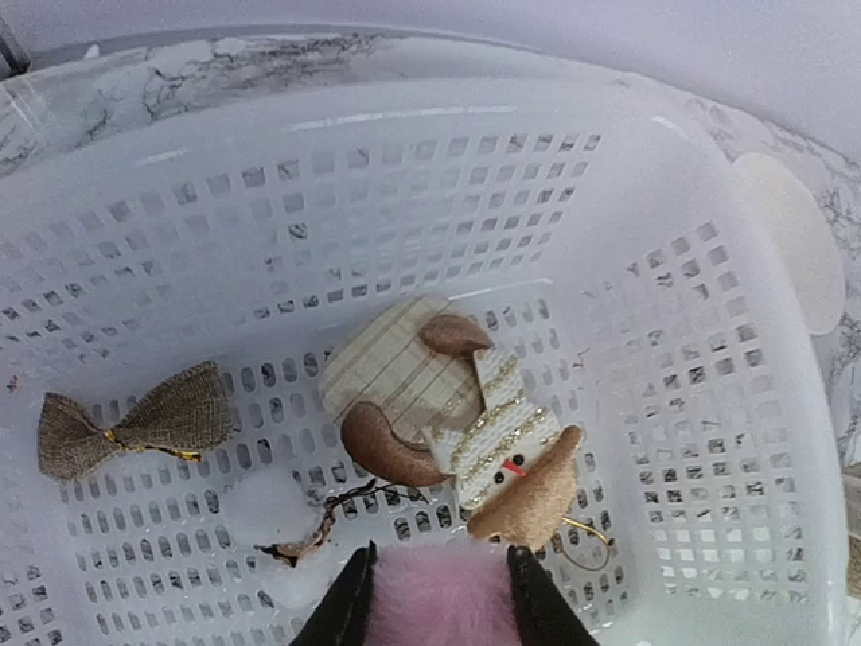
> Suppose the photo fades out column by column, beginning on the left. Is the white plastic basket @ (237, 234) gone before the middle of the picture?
yes
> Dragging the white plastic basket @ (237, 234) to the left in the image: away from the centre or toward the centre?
away from the centre
